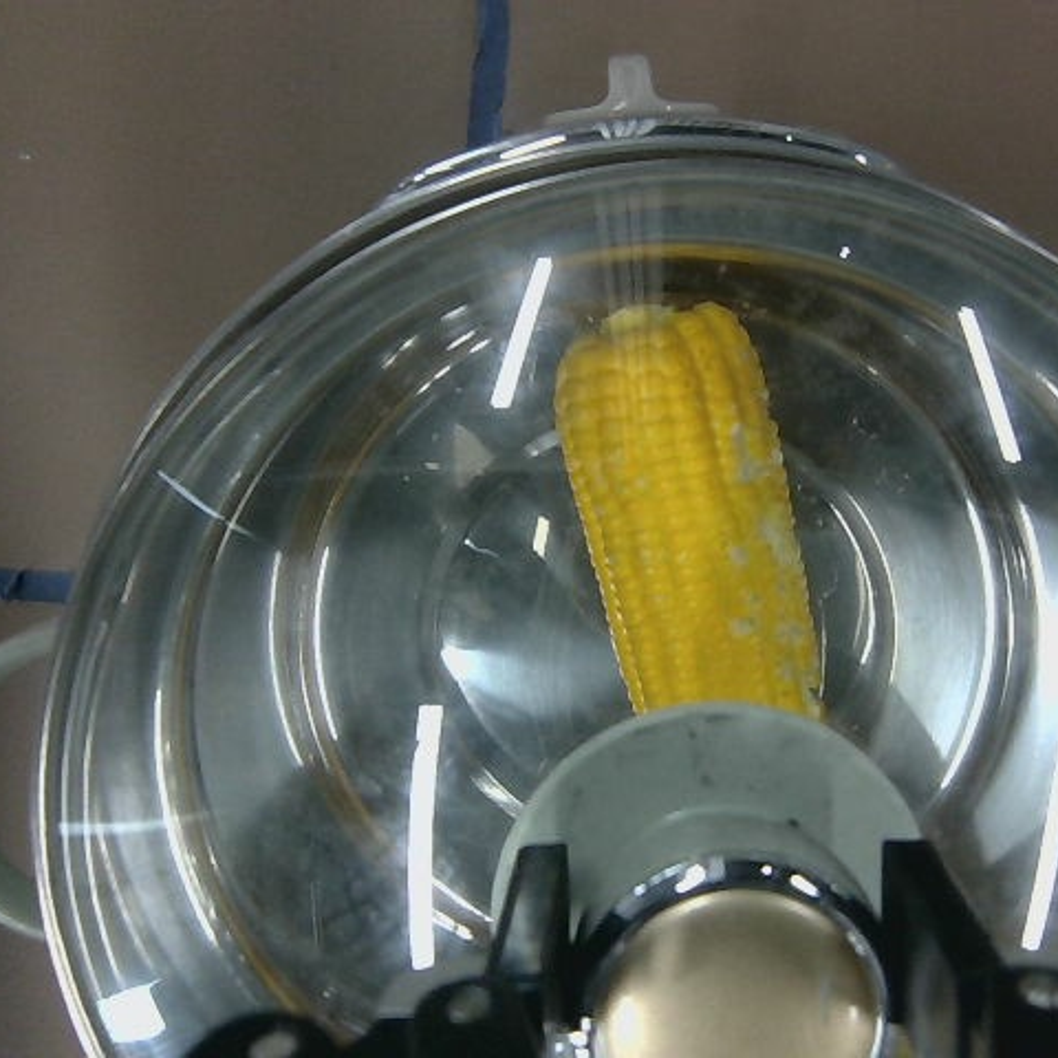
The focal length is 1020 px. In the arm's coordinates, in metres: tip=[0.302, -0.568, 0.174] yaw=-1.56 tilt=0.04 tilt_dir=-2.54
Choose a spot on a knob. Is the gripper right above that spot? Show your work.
Knob: pixel (735, 984)
Spot straight below the gripper: (725, 905)
Offset right in the picture ≈ -0.001 m
Offset up in the picture ≈ 0.003 m
Picture right, in the arm's axes = (cos(yaw), sin(yaw)) = (cos(-1.56), sin(-1.56)) = (0.011, -1.000)
Picture up, in the arm's axes = (-sin(yaw), cos(yaw)) = (1.000, 0.011)
Move = offset right · picture right + offset up · picture up = -0.001 · (0.011, -1.000) + 0.003 · (1.000, 0.011) = (0.003, 0.001) m
Target = tip + move = (0.302, -0.568) + (0.003, 0.001) = (0.305, -0.567) m
Distance to move = √(0.003² + 0.001²) = 0.003 m
Lined up (within 0.02 m)? 0.003 < 0.02, so yes
